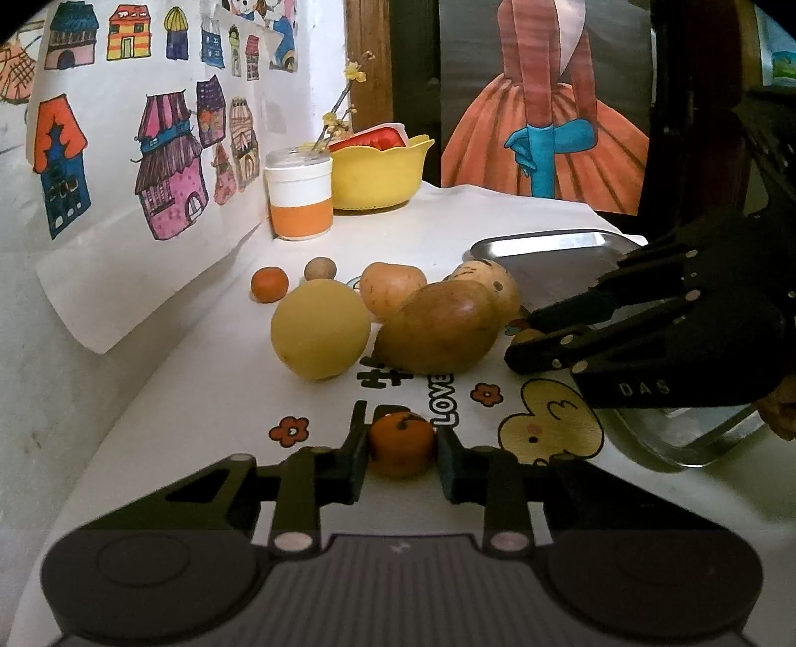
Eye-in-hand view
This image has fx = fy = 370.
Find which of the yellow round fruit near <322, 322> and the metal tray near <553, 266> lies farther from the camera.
The metal tray, I'd say.
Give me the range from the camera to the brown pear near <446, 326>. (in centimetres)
Around 18.8 centimetres.
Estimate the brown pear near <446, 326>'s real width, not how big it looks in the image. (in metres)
Best guess: 0.066 metres.
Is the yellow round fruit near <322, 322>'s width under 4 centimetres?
No
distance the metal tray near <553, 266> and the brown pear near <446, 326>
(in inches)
About 8.4 inches apart.
